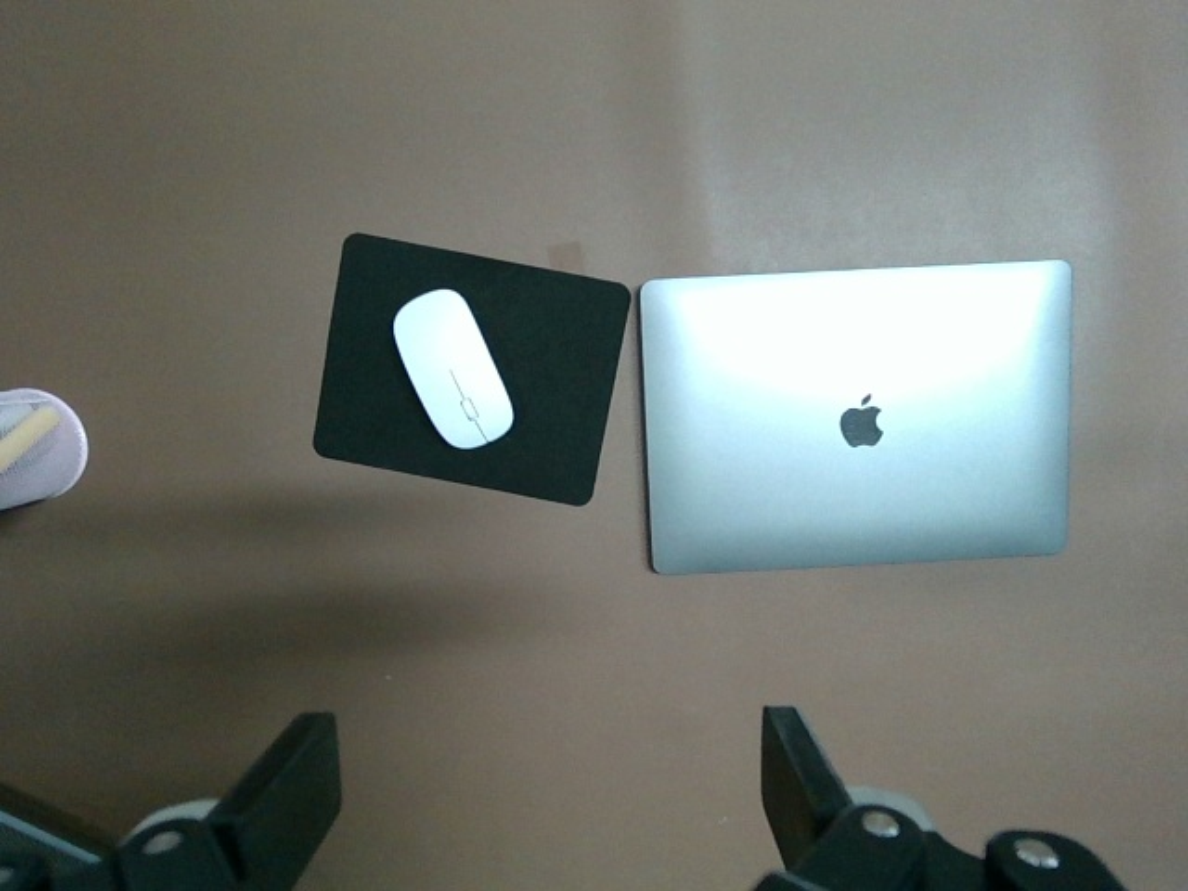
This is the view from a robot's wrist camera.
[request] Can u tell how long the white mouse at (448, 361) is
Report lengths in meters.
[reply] About 0.111m
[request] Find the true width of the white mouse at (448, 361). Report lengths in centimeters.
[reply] About 5.5cm
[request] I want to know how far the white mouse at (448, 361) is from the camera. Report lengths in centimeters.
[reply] About 49.3cm
